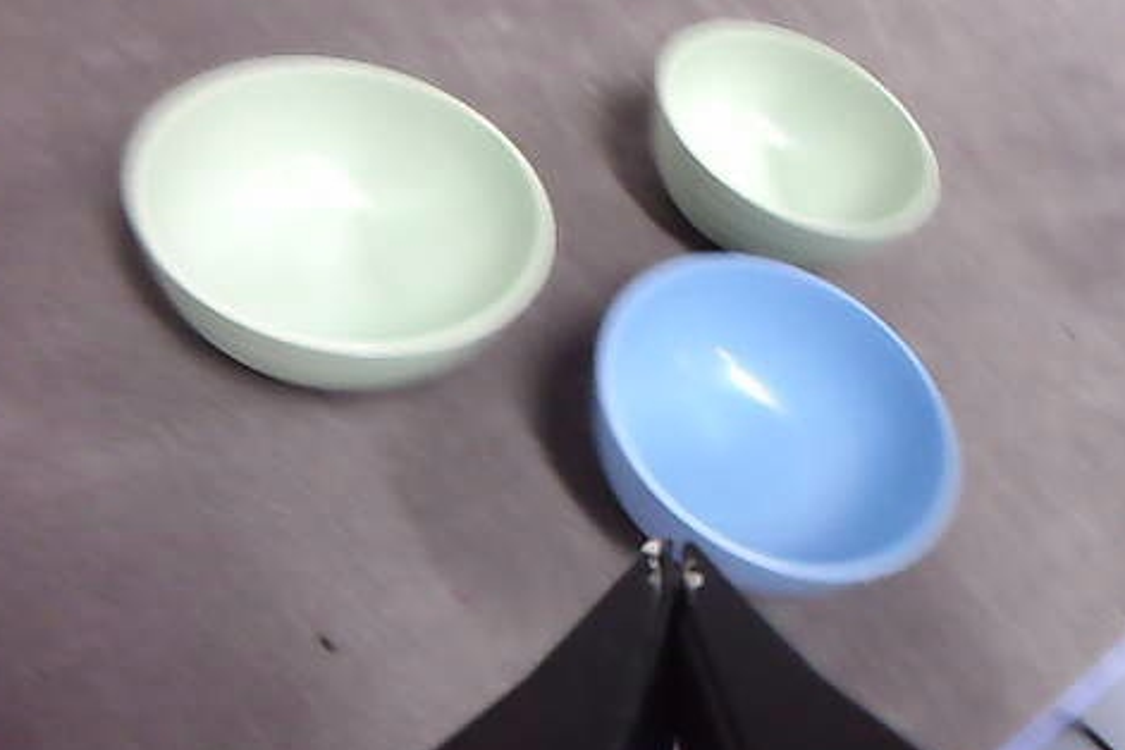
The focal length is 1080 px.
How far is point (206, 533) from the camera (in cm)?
34.1
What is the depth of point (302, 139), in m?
0.415
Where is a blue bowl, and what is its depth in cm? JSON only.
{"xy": [775, 431], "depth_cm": 43.9}
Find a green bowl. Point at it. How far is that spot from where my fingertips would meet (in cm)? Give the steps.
Where the fingertips would meet: at (671, 581), depth ≈ 13.3 cm
Green bowl: at (333, 218), depth ≈ 42.6 cm
Ahead = object depth - fingertip depth = 42.6 - 13.3 = 29.3 cm
Right of the fingertips ≈ -13.3 cm
Down from the fingertips ≈ -8.3 cm
Distance = √(ahead² + right² + down²) = √(29.3² + (-13.3)² + (-8.3)²) = 33.2 cm
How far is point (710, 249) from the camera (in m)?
0.509
